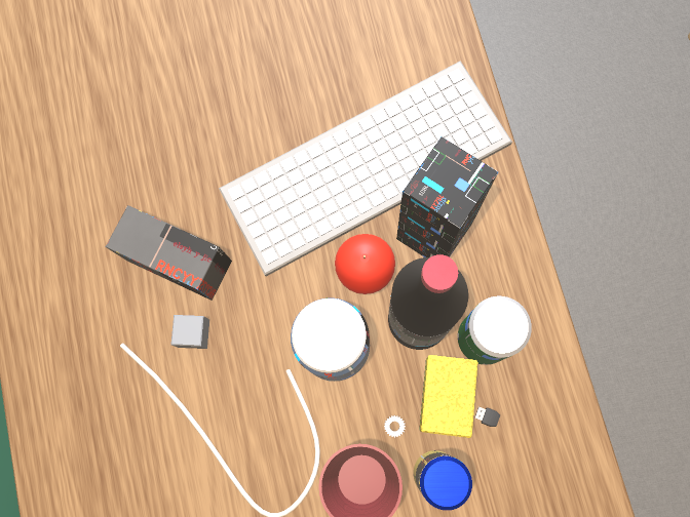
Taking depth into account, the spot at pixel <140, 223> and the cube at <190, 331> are 14.2 centimetres apart.
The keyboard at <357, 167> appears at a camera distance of 94.2 centimetres.
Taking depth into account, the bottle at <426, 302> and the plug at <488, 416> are 26.2 centimetres apart.
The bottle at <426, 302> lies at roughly 68.0 centimetres from the camera.
